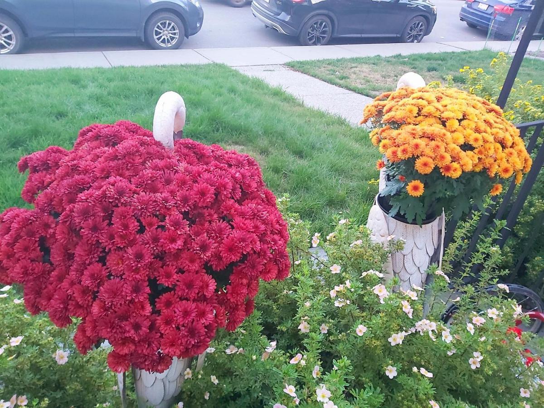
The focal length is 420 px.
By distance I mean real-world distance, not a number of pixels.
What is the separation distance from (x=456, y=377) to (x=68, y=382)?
4.65 feet

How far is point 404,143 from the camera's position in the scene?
74.9 inches

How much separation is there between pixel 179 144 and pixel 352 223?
1.15m

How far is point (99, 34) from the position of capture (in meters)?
7.34

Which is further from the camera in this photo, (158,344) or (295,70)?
(295,70)

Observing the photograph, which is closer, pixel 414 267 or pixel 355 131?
pixel 414 267

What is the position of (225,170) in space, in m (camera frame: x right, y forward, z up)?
(-0.17, 1.55, 0.12)

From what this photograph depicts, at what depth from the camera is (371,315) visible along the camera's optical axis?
174cm

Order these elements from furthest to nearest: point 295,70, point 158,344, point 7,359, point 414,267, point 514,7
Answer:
point 514,7
point 295,70
point 414,267
point 7,359
point 158,344

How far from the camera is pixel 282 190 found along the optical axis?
136 inches

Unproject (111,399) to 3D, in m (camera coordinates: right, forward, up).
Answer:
(-0.57, 1.51, -0.70)

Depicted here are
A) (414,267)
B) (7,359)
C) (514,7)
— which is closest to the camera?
(7,359)

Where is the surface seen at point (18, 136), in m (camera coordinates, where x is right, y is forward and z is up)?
(-2.17, 3.63, 0.58)

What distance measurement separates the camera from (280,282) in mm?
2004

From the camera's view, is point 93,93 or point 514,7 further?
point 514,7

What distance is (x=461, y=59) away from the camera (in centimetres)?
864

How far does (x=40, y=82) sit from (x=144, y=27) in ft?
10.5

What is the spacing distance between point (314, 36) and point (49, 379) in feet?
29.9

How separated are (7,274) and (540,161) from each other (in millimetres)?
2660

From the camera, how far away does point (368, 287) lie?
182 centimetres

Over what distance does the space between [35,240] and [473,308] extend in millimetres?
1988

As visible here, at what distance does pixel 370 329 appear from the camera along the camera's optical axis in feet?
5.27

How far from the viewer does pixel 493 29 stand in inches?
473
